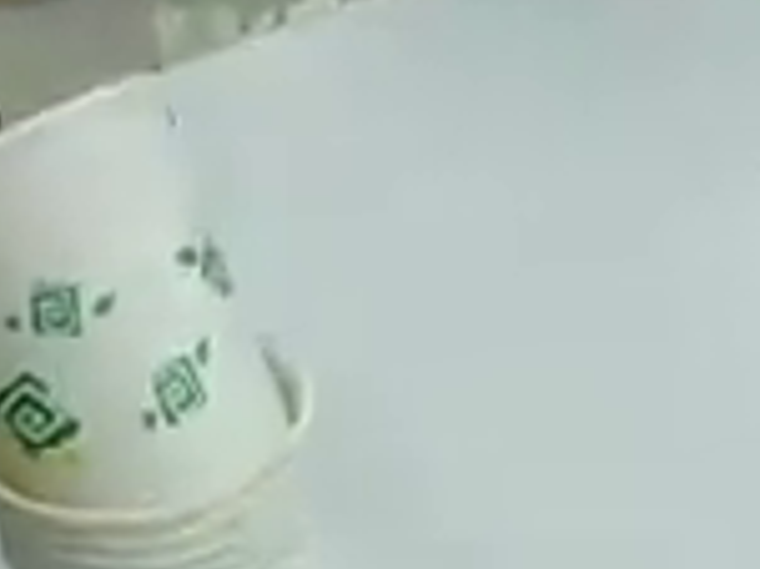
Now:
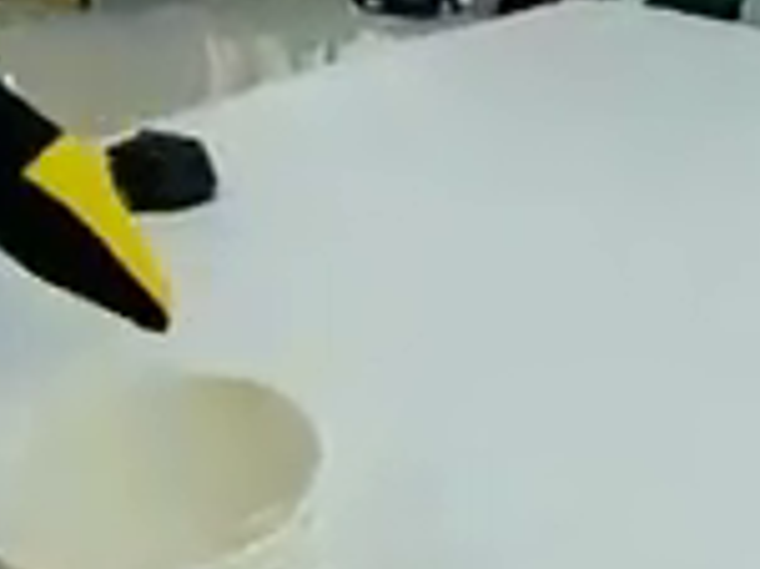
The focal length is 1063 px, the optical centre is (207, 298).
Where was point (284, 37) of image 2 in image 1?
[233, 4]
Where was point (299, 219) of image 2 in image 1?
[263, 173]
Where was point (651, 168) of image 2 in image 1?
[605, 100]
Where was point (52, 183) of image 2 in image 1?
moved
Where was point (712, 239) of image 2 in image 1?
[668, 163]
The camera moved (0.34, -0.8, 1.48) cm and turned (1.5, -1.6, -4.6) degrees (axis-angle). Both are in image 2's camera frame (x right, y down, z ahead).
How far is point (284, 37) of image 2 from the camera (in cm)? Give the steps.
Match in image 1: (233, 4)
Lens distortion: too large to triangulate
Estimated depth ≈ 429.5 cm
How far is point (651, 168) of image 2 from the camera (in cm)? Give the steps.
Match in image 1: (605, 100)
Lens distortion: too large to triangulate
Estimated depth ≈ 65.5 cm
